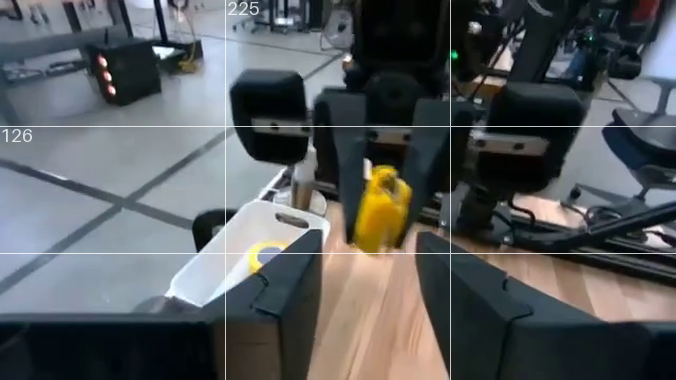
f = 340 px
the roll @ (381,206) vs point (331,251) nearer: The roll @ (381,206)
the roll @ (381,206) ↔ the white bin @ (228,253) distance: 0.4m
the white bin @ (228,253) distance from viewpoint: 0.5m
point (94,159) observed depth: 2.4m
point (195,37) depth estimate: 5.0m
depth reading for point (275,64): 4.7m
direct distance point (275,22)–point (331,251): 6.1m
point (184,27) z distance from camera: 5.0m
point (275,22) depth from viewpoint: 5.8m
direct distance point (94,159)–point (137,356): 3.0m
